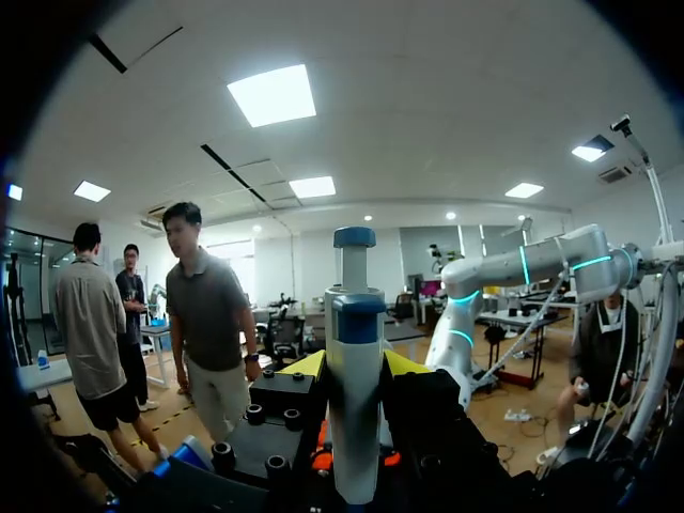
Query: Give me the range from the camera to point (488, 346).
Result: 10.2 ft
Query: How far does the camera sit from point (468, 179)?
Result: 9.8 ft
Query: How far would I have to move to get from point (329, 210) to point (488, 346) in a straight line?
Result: 11.9 ft
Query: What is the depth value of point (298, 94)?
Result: 4.2 ft
